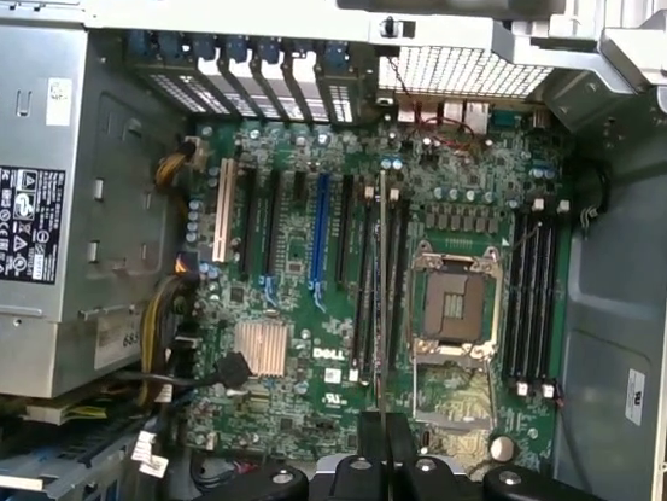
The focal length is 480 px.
How much further away from here is the surface at (246, 367) than the surface at (281, 16)? I need it in cm. -> ~11 centimetres
Tell me the distance between the camera and the surface at (271, 106). I need it in cm. -> ~37 centimetres
What is the distance between the surface at (133, 413) and the surface at (454, 315), measured point to point? I need it in cm. -> ~26 centimetres
Distance of the surface at (199, 436) from the lens? I need it in cm. -> ~41 centimetres
Tell me the distance between the camera and the surface at (133, 413). I need it in cm. -> ~35 centimetres
From the camera, how far is the surface at (454, 315)? I need it in cm. -> ~39 centimetres
From this vantage point, how far off is the surface at (341, 442)? I need it in cm. -> ~40 centimetres
